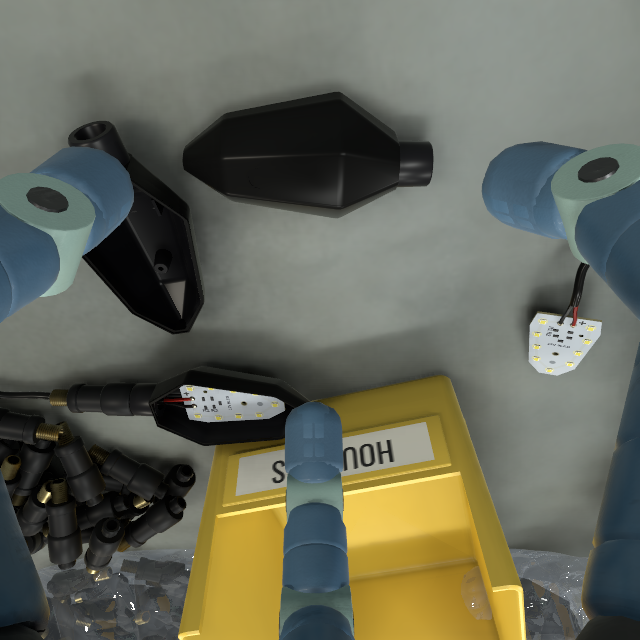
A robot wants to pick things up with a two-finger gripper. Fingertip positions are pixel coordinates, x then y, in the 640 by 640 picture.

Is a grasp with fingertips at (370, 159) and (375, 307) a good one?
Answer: No

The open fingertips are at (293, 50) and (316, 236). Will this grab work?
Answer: Yes

